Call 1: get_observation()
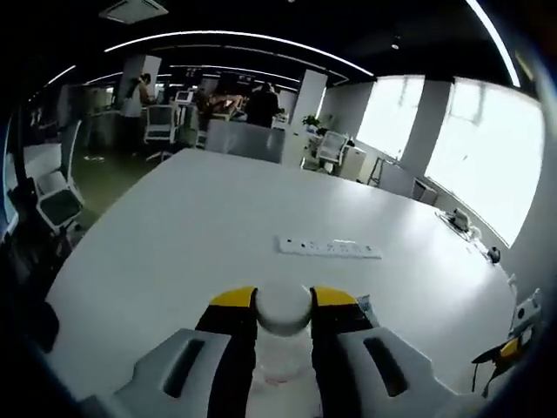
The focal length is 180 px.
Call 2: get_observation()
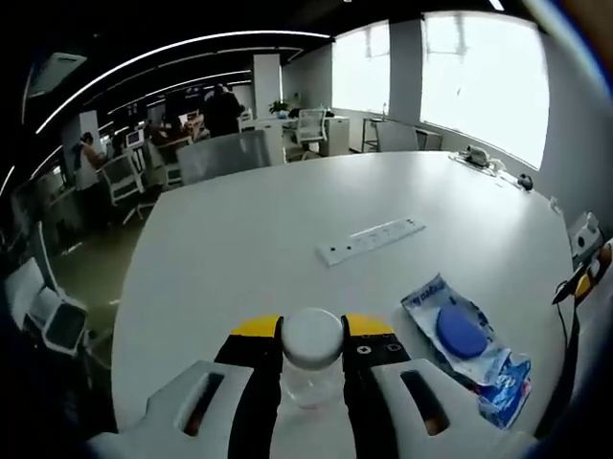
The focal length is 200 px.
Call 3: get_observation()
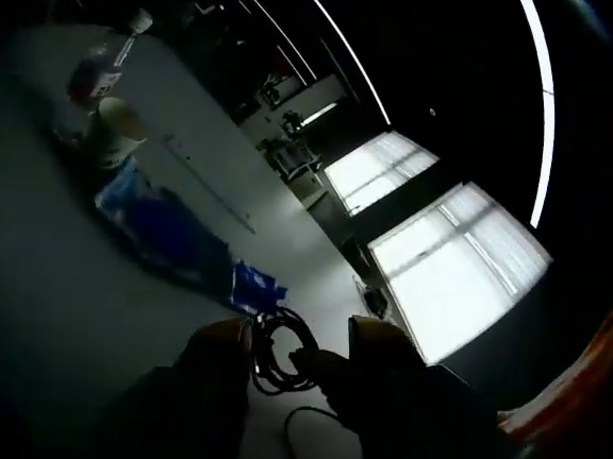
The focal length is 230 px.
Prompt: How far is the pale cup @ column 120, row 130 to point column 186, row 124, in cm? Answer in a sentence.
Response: Measured in 3D, the distance from the pale cup @ column 120, row 130 to point column 186, row 124 is 36.3 cm.

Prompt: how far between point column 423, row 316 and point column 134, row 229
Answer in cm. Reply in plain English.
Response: Straight-line distance, point column 423, row 316 to point column 134, row 229: 245.3 cm.

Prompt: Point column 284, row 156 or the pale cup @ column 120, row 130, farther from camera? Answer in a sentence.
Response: For point column 284, row 156 versus the pale cup @ column 120, row 130, the deeper object is point column 284, row 156.

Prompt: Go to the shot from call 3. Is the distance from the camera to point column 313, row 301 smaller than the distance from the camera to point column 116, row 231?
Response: No.

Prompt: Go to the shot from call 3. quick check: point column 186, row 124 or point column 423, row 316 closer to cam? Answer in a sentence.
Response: Of point column 423, row 316 and point column 186, row 124, the one nearer the lens is point column 186, row 124.

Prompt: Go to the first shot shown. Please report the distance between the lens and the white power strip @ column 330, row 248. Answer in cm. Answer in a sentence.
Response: Relative to the camera, the white power strip @ column 330, row 248 sits at a depth of 43.0 cm.

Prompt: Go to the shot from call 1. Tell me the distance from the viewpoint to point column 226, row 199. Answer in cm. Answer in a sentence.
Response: The z-distance from the camera to point column 226, row 199 is 49.9 cm.

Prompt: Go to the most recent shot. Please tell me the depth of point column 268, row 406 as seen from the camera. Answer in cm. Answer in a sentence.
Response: The estimated depth of point column 268, row 406 from the camera is 23.8 cm.

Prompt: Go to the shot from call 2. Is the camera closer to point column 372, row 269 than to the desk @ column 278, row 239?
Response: Yes.

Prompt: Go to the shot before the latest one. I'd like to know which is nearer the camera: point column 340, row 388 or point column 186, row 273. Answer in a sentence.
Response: Between point column 340, row 388 and point column 186, row 273, the lens is nearest to point column 340, row 388.

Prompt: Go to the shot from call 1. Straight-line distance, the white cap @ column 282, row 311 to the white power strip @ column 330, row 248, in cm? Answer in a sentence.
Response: distance from the white cap @ column 282, row 311 to the white power strip @ column 330, row 248 is roughly 36.5 cm

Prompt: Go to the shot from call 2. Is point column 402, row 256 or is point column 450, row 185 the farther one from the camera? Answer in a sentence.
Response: Of point column 402, row 256 and point column 450, row 185, the more remote from the camera is point column 450, row 185.

